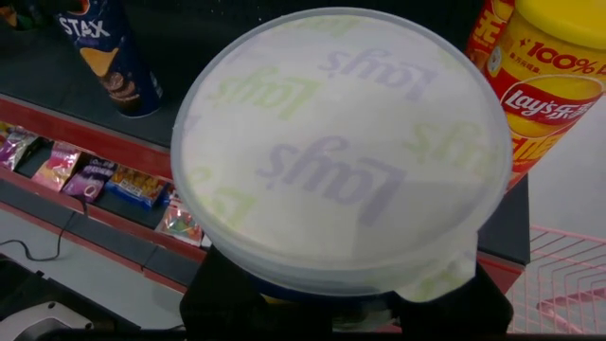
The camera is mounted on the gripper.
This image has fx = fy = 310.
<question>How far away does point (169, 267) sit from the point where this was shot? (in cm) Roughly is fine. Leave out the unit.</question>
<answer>113</answer>
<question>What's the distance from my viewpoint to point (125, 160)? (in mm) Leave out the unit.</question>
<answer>411</answer>
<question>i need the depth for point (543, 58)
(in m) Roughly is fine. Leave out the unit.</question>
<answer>0.16</answer>
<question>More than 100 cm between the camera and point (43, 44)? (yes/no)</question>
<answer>No.</answer>
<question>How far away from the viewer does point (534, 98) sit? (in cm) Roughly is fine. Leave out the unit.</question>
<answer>18</answer>
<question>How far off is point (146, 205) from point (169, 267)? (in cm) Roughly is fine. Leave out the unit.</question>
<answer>43</answer>
